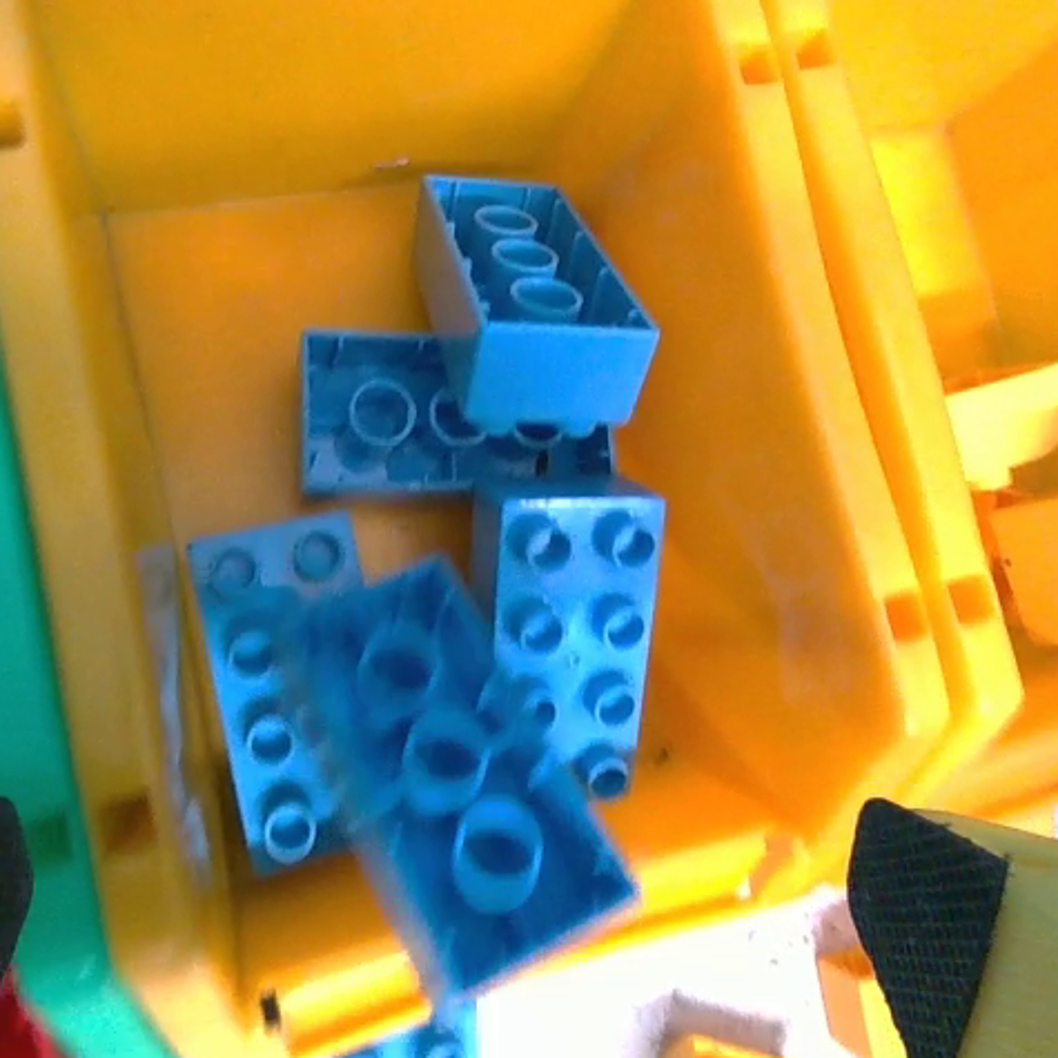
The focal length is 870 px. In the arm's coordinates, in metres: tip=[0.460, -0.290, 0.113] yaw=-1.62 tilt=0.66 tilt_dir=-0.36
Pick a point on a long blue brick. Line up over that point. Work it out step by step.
Long blue brick: pixel (488, 858)
Going straight down, the gripper lands at: (398, 812)
Error right in the picture: about 0.012 m
Error up in the picture: about -0.006 m
Picture right, in the arm's axes = (cos(yaw), sin(yaw)) = (cos(-1.62), sin(-1.62)) = (-0.049, -0.999)
Picture up, in the arm's axes = (-sin(yaw), cos(yaw)) = (0.999, -0.049)
Move = error right * picture right + error up * picture up = 0.012 * (-0.049, -0.999) + (-0.006) * (0.999, -0.049) = (-0.007, -0.012) m
New position = tip + move = (0.460, -0.290) + (-0.007, -0.012) = (0.453, -0.302) m
Distance to move = sqrt((-0.007)^2 + (-0.012)^2) = 0.014 m
Lined up before moving (within 0.02 m)? 0.014 < 0.02, so yes
